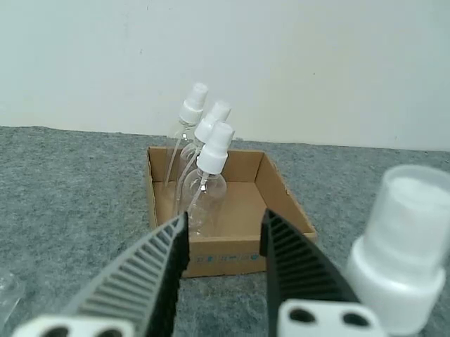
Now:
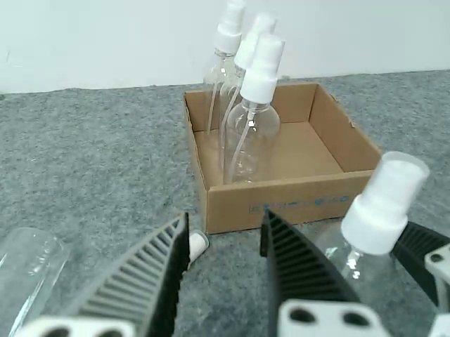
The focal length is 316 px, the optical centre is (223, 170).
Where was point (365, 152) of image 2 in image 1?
[296, 216]
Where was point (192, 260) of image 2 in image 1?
hidden
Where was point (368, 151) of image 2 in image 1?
[298, 216]
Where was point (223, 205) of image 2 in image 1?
hidden
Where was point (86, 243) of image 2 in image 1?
[39, 282]
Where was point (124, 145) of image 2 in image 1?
[86, 188]
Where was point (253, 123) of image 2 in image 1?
[204, 188]
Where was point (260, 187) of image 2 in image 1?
[206, 242]
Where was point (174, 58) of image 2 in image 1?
[142, 112]
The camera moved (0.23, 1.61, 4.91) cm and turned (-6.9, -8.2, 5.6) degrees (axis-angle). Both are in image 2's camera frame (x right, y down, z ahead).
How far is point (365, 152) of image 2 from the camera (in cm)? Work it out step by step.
Match in image 1: (296, 216)
Lens distortion: small
Without the rotation = (296, 216) rotated by (6.9, 8.2, -5.6) degrees = (347, 169)
Disparity in x = 347 − 365 = -18 px
Pixels from centre = 347 − 223 = 124 px
Depth = (focal length × move right − pixels from centre × move ahead) ÷ disparity = (316 × 0.23 − 124 × 4.91) ÷ (-18) = (72.68 − 608.84) ÷ (-18) = -536.16 ÷ (-18) = 29.8 cm
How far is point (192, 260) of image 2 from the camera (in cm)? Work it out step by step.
Match in image 1: hidden, so can't triangulate
Depth ≈ 24.2 cm
